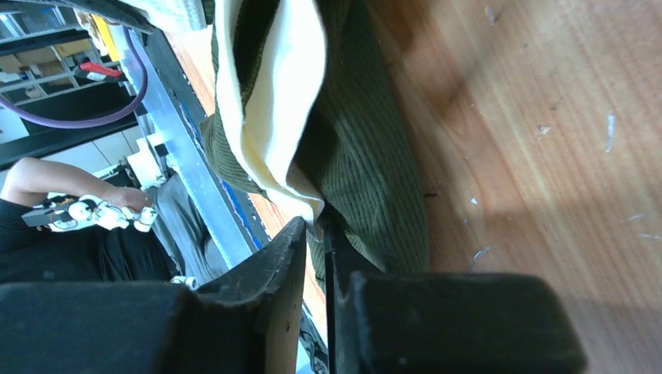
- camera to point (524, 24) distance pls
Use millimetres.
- 67 mm
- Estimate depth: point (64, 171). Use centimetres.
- 92.0 cm
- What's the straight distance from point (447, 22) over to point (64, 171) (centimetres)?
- 113.2 cm
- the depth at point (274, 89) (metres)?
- 0.079 m
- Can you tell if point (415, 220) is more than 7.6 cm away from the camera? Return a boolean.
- true
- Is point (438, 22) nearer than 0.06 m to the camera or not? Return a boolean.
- false
